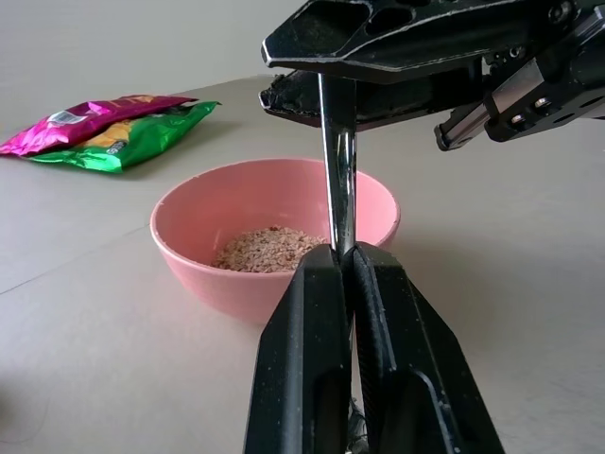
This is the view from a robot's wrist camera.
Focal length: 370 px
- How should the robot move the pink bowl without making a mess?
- Keep it level and move it slowly so the loose bits inside don't spill.
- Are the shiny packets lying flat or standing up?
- They are lying flat on the surface, one partly over the other.
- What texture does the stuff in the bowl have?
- It looks coarse and crumbly, made of many small tan or brownish bits.
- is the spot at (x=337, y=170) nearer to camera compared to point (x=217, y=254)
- yep
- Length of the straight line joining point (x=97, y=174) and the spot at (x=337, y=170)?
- 371 millimeters
